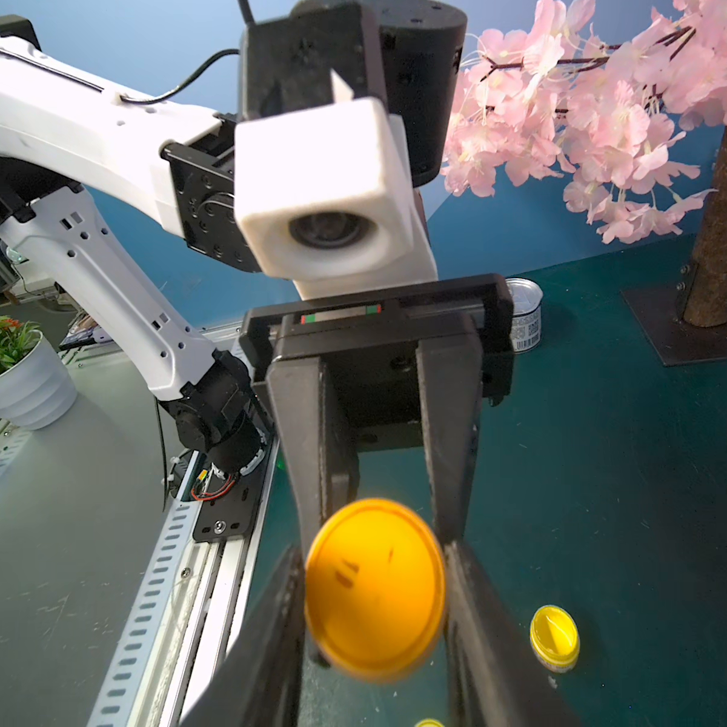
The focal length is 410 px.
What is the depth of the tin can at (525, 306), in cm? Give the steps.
Physical size ≈ 9.2 cm
Endpoints: (524, 278), (528, 350)
Size in pixels = √((528 - 524)² + (350 - 278)²) = 72 px
Distance from the camera = focal length × physical size / size in pixels = 410 × 9.2 / 72 = 52.4 cm
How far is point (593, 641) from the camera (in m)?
0.313
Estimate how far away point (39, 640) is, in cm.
43.1
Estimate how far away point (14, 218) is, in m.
0.313
